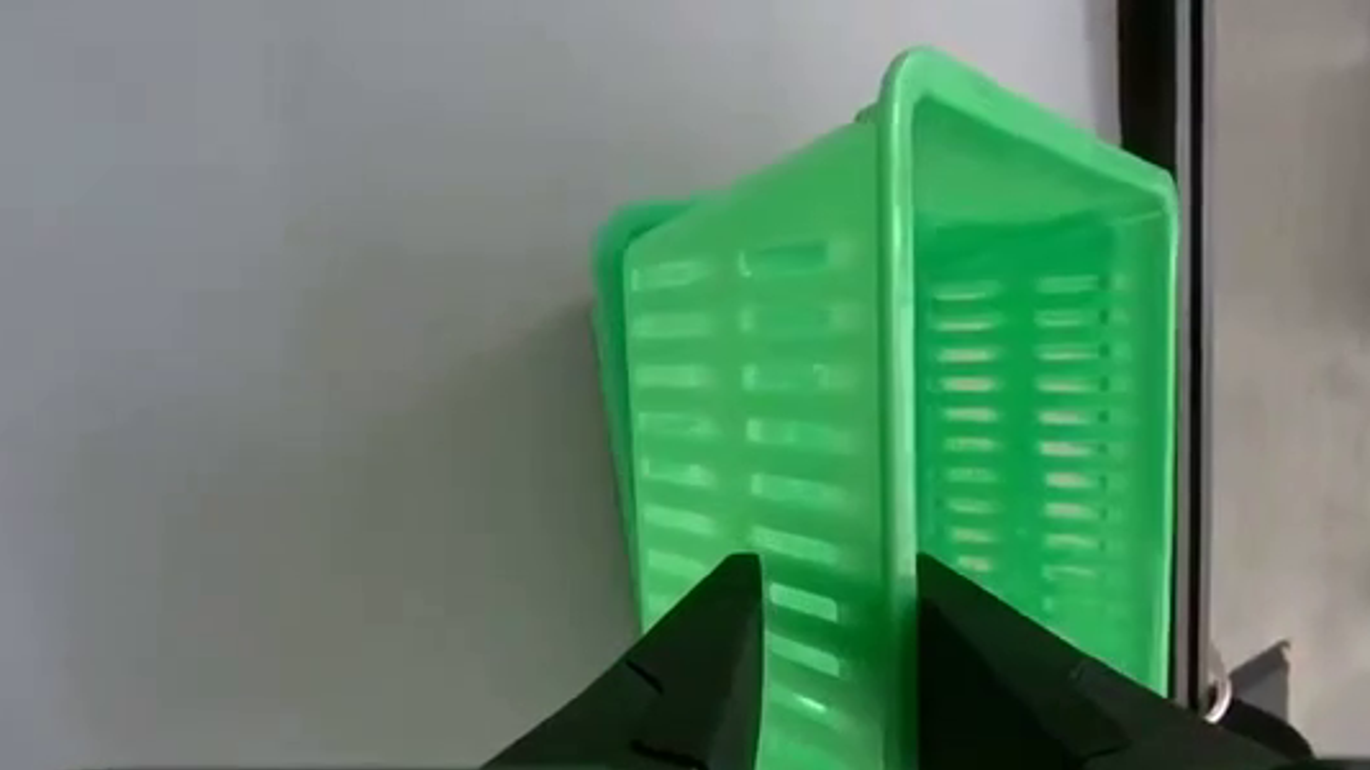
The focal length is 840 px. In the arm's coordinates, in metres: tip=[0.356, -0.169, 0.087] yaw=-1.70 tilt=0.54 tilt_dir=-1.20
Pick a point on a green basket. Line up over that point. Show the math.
Green basket: at (883, 319)
Where the gripper would land: (621, 503)
Error right in the image ≈ -0.006 m (as if seen from straight overhead; perspective puts the point's pixel right of the landing spot)
Error up in the image ≈ 0.036 m
Image right, in the arm's axes = (cos(yaw), sin(yaw)) = (cos(-1.70), sin(-1.70)) = (-0.129, -0.992)
Image up, in the arm's axes = (-sin(yaw), cos(yaw)) = (0.992, -0.129)
Move = error right · image right + error up · image up = -0.006 · (-0.129, -0.992) + 0.036 · (0.992, -0.129) = (0.036, 0.001) m
Target = tip + move = (0.356, -0.169) + (0.036, 0.001) = (0.392, -0.168) m
Distance to move = √(0.036² + 0.001²) = 0.036 m
Lined up already (within 0.02 m)? 0.036 ≥ 0.02, so no
